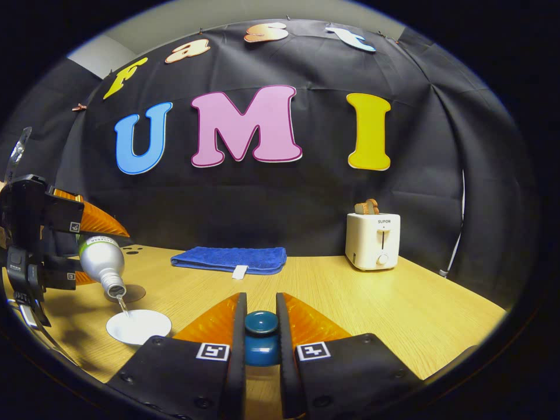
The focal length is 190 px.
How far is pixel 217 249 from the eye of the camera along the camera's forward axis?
0.651m

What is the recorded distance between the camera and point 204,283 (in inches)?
15.35

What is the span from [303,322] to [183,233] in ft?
2.261

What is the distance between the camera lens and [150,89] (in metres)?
0.507

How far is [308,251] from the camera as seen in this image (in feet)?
2.103

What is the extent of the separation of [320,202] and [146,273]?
58.7cm

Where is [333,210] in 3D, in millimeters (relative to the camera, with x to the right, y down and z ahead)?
(179, 0, 601)

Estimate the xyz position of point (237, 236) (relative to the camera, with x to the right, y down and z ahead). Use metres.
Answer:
(-0.152, 0.108, 0.648)

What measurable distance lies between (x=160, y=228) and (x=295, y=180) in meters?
0.578

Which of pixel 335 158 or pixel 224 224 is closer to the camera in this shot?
pixel 335 158

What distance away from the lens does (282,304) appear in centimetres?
11.7

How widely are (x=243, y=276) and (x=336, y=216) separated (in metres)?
0.365

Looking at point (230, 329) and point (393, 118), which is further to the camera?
point (393, 118)

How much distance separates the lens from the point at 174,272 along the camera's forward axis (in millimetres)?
443

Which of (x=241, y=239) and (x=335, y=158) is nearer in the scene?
(x=335, y=158)

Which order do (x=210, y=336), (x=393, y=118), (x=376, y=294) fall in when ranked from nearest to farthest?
1. (x=210, y=336)
2. (x=376, y=294)
3. (x=393, y=118)

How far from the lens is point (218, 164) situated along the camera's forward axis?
0.586m

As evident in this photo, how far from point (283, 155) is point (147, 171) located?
1.762 ft

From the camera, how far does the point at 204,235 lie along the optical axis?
2.150ft

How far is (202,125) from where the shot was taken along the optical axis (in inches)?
21.69

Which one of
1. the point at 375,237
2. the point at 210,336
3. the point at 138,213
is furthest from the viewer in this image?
the point at 138,213

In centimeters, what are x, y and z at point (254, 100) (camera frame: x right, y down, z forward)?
(-7.3, -41.5, 52.2)

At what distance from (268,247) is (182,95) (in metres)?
0.750
